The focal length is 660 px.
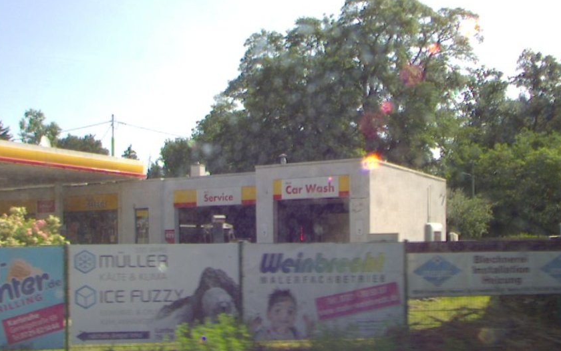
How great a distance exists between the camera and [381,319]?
31.6ft

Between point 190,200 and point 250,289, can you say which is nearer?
point 250,289

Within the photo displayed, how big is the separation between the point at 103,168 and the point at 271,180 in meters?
8.82

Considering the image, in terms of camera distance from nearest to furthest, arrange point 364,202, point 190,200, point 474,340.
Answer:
point 474,340
point 364,202
point 190,200

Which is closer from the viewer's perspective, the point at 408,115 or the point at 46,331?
the point at 46,331

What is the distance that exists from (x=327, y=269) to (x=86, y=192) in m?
28.8

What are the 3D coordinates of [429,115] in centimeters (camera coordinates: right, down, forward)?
(1207, -460, 5449)

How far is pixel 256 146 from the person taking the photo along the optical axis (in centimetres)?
6125

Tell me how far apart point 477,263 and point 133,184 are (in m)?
26.4

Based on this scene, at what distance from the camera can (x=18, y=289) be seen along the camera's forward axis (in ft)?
29.5

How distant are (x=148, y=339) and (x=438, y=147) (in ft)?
175

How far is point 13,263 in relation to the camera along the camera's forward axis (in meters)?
9.03

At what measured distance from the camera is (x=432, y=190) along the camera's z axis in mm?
33401

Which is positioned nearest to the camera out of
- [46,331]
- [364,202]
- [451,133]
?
[46,331]

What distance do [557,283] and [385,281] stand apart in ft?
8.89

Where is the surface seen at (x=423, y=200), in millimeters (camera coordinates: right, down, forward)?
(6935, 1230, 32090)

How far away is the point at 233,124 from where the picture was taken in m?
75.8

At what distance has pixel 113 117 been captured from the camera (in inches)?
1923

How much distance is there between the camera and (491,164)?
6160cm

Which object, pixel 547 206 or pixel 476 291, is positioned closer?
pixel 476 291

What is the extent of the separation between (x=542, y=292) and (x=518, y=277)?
1.43 ft

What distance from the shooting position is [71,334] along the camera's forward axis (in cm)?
893

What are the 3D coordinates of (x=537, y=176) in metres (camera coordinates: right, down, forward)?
(23.46, 0.19, 60.92)
